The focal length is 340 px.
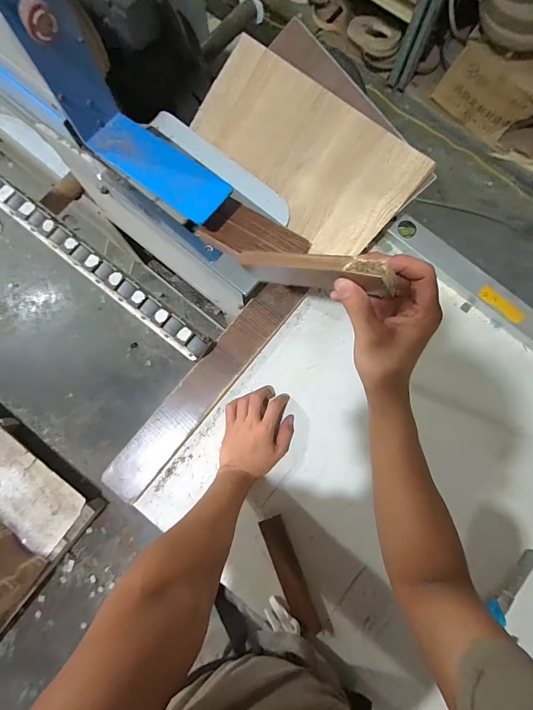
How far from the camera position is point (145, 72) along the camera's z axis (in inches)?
25.12

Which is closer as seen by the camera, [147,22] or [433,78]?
[147,22]

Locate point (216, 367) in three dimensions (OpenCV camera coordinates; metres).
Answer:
(-0.086, 0.022, 0.578)

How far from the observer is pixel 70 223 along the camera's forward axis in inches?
55.24

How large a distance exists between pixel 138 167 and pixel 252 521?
590mm

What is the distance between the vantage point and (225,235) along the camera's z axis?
54.9 cm

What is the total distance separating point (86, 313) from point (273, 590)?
51.83 inches

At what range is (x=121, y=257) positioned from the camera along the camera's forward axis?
1403 millimetres

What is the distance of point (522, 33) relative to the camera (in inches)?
47.44

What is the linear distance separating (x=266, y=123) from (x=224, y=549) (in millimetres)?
641

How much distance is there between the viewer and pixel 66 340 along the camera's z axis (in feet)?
4.706

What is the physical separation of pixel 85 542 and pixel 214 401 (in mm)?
1161

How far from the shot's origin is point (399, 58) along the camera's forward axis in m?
1.421

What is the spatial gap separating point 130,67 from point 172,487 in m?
0.758

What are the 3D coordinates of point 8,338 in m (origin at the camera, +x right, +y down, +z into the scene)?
(-1.074, -0.068, 1.405)

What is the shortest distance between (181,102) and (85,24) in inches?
9.80

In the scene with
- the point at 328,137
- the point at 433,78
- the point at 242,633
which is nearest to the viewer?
the point at 242,633

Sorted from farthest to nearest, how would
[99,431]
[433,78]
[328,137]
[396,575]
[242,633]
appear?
1. [433,78]
2. [99,431]
3. [328,137]
4. [242,633]
5. [396,575]

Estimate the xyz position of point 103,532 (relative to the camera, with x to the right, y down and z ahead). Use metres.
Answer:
(-0.625, 0.678, 1.291)

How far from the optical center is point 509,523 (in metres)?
0.547

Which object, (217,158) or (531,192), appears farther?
(531,192)

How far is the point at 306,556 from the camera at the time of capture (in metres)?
0.550

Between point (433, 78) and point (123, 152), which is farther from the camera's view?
point (433, 78)
